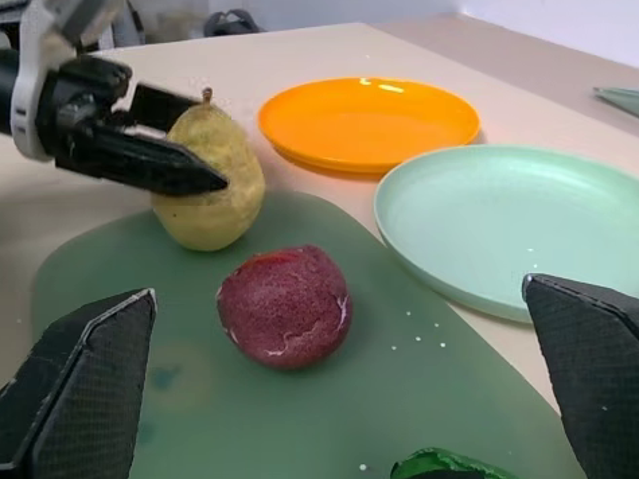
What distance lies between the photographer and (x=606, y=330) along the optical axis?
7.7 centimetres

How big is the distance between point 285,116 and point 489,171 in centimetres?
20.4

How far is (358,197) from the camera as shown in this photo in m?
0.402

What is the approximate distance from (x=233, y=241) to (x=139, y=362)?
0.246 meters

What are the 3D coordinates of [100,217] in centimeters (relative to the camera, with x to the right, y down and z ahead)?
(-15.8, -1.6, 37.4)

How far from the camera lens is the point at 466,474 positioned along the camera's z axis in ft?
0.536

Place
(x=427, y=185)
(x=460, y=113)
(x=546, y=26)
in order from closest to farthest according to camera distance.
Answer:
(x=427, y=185) → (x=460, y=113) → (x=546, y=26)

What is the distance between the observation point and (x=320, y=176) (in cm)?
42.8

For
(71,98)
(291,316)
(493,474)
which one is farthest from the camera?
(71,98)

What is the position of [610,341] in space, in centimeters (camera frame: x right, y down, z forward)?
(4.1, 1.4, 7.6)

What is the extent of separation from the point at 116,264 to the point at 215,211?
0.079 m

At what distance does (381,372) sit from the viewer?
0.261m

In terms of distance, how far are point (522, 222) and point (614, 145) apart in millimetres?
174

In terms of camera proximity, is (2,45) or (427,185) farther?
(427,185)

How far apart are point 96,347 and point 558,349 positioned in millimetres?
73

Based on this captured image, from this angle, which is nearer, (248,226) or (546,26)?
(248,226)

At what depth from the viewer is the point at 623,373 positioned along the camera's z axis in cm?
7.3

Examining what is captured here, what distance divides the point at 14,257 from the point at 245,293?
195 millimetres

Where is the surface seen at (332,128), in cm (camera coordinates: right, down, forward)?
(1.2, -10.4, 50.7)

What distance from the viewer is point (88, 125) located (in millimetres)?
278

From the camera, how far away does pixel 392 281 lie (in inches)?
12.50

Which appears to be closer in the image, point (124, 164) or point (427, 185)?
point (124, 164)

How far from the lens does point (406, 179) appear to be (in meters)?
0.404
